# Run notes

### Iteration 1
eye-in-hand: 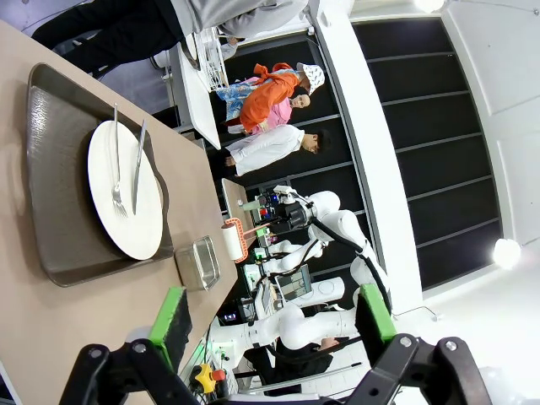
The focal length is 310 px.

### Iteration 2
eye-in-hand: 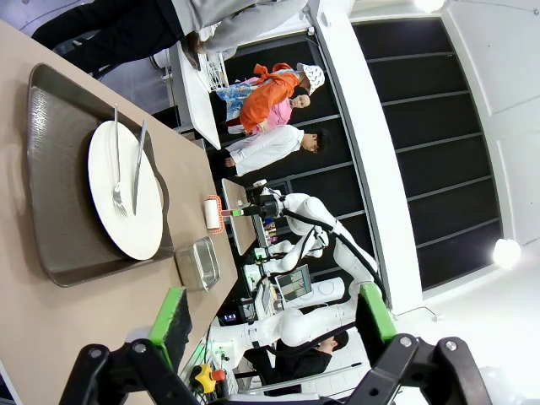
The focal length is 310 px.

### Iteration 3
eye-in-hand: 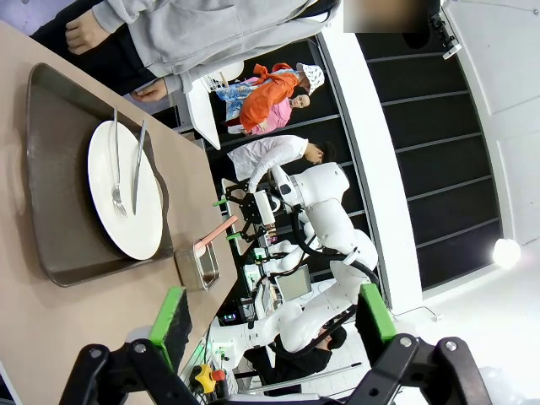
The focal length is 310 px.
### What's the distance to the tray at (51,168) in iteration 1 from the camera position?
1.1 ft

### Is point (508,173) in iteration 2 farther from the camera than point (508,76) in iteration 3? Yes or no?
yes

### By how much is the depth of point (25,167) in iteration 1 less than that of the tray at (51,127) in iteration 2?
0.2 ft

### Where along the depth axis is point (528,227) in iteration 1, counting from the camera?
12.2 ft

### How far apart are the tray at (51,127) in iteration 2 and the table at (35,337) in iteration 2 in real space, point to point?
0.9 ft

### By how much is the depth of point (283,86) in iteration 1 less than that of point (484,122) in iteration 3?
7.3 ft

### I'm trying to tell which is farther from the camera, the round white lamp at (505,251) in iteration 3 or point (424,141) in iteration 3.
point (424,141) in iteration 3

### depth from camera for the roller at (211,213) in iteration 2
3.5 ft

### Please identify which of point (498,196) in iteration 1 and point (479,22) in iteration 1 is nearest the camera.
point (479,22) in iteration 1

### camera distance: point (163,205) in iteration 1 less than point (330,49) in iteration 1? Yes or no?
yes

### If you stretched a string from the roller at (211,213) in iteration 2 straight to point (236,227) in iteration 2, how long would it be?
4.1 ft

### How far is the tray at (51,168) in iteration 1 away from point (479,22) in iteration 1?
18.7 ft

